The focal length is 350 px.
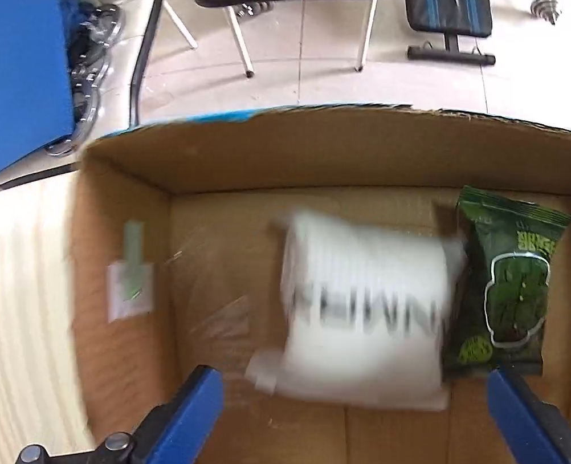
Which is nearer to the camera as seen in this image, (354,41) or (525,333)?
(525,333)

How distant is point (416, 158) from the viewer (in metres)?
0.161

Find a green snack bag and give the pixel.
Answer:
(510, 285)

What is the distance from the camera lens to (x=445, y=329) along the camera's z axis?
164 mm

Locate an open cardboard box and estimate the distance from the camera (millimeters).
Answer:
[373,154], 160 millimeters

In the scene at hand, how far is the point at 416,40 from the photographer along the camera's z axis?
937 millimetres

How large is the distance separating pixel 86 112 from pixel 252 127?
2.030 feet

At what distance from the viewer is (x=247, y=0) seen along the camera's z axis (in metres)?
0.617

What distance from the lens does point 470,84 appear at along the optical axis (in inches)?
35.96

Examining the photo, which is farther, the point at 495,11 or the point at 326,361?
the point at 495,11

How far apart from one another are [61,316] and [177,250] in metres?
0.134

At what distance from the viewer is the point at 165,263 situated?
8.73 inches

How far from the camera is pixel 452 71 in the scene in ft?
3.021

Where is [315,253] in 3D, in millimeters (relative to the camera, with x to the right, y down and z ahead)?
(14, 10, 169)

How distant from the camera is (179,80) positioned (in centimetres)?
100.8

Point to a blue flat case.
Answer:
(3, 63)

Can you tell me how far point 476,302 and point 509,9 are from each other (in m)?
1.338

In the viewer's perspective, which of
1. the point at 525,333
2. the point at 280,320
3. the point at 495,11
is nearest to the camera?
the point at 525,333

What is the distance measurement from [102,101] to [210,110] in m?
0.444

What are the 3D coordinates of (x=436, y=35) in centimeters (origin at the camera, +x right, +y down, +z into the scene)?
(44.9, -65.6, 93.1)
